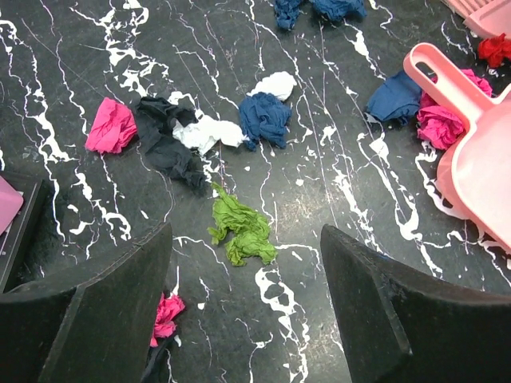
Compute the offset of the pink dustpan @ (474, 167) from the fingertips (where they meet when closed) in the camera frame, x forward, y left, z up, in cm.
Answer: 12.3, -20.0, 4.1
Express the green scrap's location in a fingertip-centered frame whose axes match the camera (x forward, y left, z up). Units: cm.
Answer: 12.5, 1.2, -0.1
